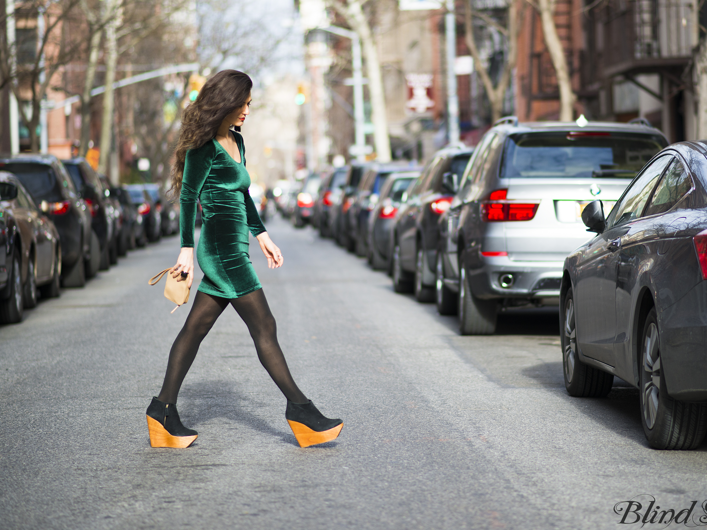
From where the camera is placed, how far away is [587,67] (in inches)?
1242

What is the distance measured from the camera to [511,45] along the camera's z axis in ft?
86.7

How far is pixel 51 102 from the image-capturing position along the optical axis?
56.0 m

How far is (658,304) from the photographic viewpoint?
5442mm

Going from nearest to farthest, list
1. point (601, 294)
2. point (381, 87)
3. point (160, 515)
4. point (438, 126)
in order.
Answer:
point (160, 515)
point (601, 294)
point (381, 87)
point (438, 126)

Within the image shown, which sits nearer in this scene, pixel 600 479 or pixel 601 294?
pixel 600 479

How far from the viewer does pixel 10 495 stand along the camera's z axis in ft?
16.8

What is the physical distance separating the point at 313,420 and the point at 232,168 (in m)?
1.34

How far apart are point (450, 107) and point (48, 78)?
10719 millimetres

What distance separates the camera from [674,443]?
571 centimetres

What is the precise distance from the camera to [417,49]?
63435 mm

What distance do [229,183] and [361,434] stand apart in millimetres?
1549

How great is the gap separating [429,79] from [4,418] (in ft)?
153

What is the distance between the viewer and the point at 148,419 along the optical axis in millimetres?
5906

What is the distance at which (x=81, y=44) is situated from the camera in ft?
92.0

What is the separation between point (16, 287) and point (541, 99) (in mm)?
22912

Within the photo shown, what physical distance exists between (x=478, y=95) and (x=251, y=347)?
36.6 meters

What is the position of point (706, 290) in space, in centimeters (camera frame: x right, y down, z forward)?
(157, 11, 511)

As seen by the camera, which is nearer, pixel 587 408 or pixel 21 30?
pixel 587 408

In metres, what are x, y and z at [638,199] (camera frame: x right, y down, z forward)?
(1.63, -0.38, 6.61)

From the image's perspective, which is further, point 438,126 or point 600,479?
point 438,126

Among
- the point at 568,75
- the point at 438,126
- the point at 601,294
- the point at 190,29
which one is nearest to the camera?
the point at 601,294

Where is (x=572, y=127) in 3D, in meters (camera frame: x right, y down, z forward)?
(1.89, -1.20, 10.00)
